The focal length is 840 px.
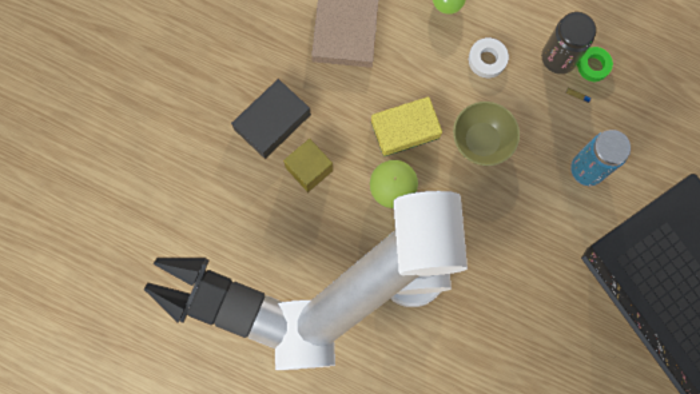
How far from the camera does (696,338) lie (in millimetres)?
1347

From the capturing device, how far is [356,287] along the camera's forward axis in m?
1.044

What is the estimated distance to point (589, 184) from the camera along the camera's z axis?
4.594 feet

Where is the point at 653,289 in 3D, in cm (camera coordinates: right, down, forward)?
(50.4, 15.3, 136.5)

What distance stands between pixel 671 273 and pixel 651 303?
64mm

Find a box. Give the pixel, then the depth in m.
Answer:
(271, 118), 1.394 m

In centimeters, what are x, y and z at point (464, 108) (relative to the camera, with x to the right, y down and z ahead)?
(19.3, -14.8, 140.0)

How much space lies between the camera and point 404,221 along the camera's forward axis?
973 mm

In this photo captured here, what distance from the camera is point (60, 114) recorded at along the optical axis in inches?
56.60

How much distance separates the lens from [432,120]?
1.399m

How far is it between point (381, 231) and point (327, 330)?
12.96 inches

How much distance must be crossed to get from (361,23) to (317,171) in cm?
28.3

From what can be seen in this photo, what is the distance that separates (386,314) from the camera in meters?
1.367

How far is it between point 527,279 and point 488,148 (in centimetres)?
23.1

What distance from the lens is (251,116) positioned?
139.4 cm
